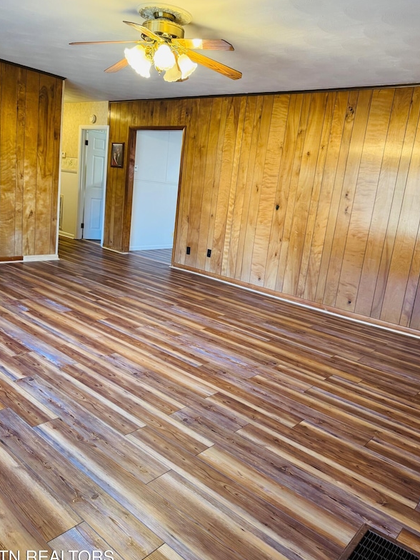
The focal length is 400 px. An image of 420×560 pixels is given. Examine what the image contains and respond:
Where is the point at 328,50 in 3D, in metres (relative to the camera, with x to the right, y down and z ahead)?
(1.01, -1.95, 3.41)

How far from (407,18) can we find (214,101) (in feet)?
10.6

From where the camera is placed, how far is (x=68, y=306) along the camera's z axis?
3.89m

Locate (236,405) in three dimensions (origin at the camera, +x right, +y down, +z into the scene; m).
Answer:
(0.16, 0.76, 2.43)

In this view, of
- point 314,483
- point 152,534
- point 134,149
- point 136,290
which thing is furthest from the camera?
point 134,149

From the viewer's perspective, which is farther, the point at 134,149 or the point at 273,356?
the point at 134,149

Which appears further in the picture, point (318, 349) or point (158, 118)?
point (158, 118)

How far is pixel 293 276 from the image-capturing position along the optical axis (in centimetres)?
509

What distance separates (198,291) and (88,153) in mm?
4150

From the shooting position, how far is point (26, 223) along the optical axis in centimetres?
551

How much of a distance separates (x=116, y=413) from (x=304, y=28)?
302 centimetres

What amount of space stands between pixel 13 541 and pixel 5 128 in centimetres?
501

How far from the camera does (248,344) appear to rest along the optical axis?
348 cm

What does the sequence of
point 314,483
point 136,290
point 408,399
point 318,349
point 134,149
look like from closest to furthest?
point 314,483
point 408,399
point 318,349
point 136,290
point 134,149

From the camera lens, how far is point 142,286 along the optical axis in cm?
495

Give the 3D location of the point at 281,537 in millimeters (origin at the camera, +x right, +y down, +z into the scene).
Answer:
(268, 961, 1497)

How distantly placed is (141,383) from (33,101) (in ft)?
14.5

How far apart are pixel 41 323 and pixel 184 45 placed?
2446 mm

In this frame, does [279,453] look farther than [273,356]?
No

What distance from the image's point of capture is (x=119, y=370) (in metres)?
2.70

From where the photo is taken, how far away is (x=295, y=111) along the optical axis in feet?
16.0

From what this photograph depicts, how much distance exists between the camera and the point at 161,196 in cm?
747

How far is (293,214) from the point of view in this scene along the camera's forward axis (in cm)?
503
